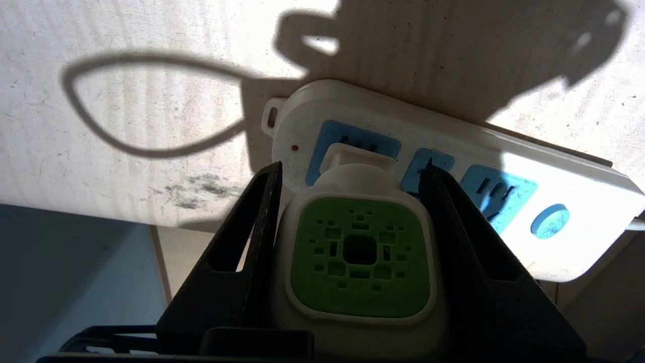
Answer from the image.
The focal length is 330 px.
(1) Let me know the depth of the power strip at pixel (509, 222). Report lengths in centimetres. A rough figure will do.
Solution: I'd say 17 centimetres.
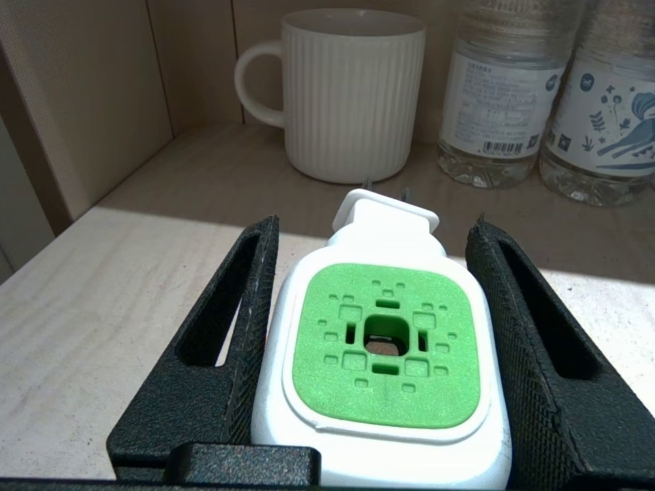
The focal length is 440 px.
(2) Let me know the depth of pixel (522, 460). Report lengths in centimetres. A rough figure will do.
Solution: I'd say 7 centimetres.
